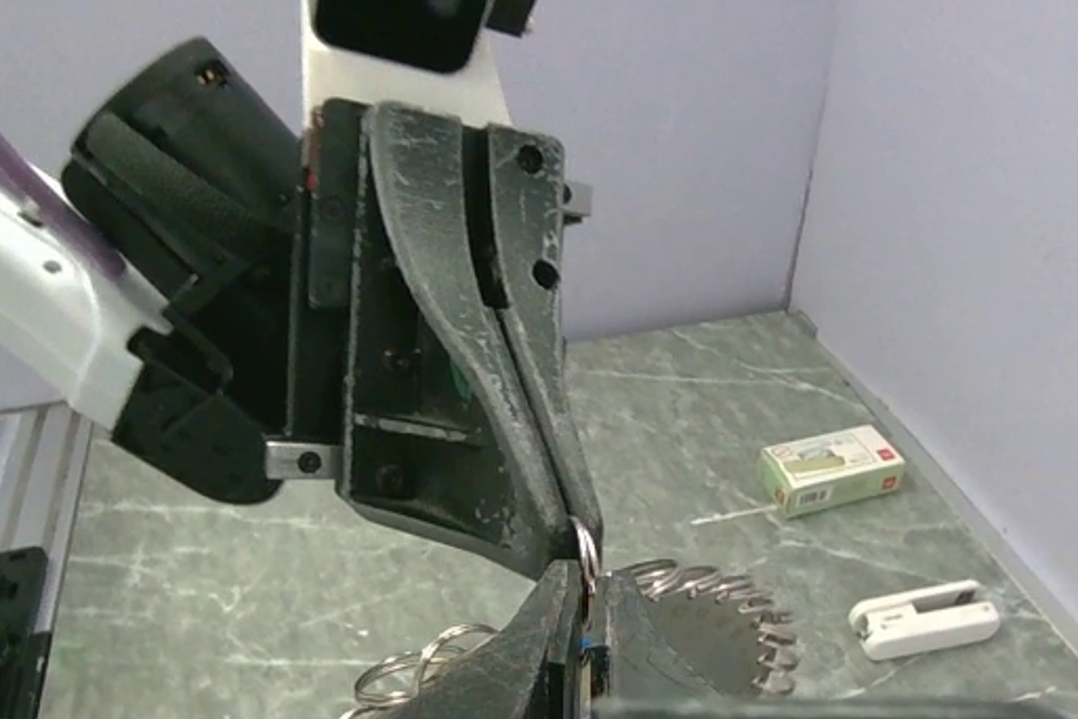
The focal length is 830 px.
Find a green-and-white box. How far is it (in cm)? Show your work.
Position in the image: (810, 476)
Edge pixels: (765, 485), (901, 454)
Apparent span = sqrt((901 - 765)^2 + (485 - 454)^2) = 139 px
Physical span: about 12.0 cm
Depth = focal length * physical span / apparent span = 830 * 12.0 / 139 = 71.7 cm
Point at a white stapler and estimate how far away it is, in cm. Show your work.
Position in the image: (927, 619)
Edge pixels: (856, 634), (994, 606)
Apparent span = sqrt((994 - 856)^2 + (634 - 606)^2) = 141 px
Physical span: about 10.4 cm
Depth = focal length * physical span / apparent span = 830 * 10.4 / 141 = 61.2 cm
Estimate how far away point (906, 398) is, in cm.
79.4
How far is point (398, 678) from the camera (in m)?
0.562
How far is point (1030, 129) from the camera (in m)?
0.586
